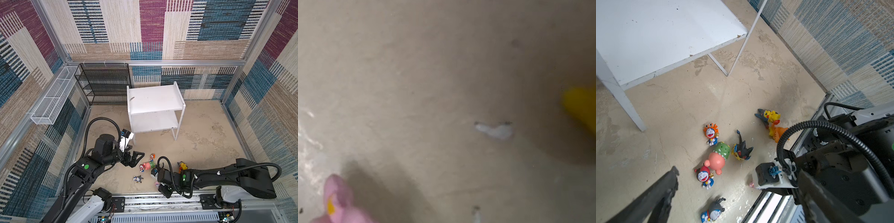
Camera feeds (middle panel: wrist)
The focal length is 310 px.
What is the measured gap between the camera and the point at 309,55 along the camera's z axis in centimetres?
9.1

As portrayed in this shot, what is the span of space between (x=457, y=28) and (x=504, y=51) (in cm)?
1.4

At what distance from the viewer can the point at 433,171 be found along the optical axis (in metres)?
0.10

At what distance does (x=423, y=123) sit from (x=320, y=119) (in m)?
0.03

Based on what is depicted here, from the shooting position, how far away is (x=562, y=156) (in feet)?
0.33

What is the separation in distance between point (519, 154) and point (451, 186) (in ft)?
0.07

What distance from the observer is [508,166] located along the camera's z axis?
97mm

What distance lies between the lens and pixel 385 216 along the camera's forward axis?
9.2cm

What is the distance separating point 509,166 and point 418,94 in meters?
0.03

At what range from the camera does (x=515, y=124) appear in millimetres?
98

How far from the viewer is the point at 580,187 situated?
0.10 m

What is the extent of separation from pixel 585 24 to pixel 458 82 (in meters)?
0.03

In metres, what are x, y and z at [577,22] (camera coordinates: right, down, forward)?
(0.031, -0.021, 0.100)

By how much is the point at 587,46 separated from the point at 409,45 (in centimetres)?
4.5

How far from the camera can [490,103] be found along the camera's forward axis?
0.10 metres

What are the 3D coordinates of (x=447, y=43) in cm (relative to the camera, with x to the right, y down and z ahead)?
(-0.1, -1.8, 9.6)

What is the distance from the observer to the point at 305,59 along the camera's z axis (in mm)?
91

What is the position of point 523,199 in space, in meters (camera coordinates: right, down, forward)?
(0.020, 0.024, 0.098)
